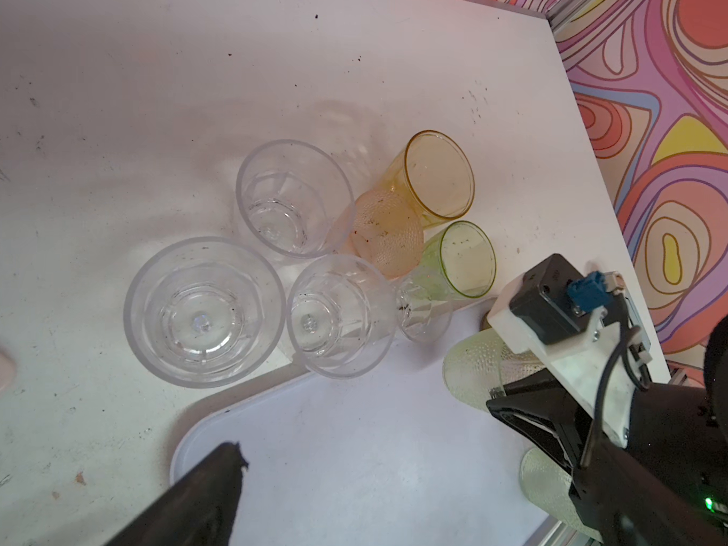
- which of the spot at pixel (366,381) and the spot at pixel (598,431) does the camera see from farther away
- the spot at pixel (366,381)
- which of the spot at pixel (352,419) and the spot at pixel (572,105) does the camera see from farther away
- the spot at pixel (572,105)
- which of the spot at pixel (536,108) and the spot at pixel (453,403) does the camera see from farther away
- the spot at pixel (536,108)
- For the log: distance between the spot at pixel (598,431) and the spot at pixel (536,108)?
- around 22.0 inches
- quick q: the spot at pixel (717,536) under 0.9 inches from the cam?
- no
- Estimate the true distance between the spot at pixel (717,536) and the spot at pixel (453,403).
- around 13.7 inches
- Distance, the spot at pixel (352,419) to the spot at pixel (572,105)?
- around 26.1 inches
